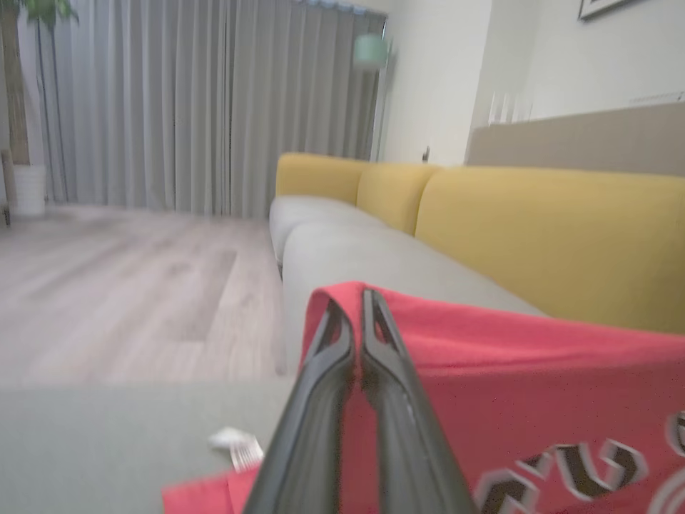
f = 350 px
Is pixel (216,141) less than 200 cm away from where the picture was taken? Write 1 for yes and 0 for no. 0
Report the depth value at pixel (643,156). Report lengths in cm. 93.3 cm or so.
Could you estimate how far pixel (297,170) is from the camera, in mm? Approximately 2753 mm.
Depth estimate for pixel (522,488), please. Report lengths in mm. Its depth is about 194 mm.
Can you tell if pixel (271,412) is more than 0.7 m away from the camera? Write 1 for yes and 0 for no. 0
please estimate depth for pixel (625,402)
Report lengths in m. It's 0.178 m away.
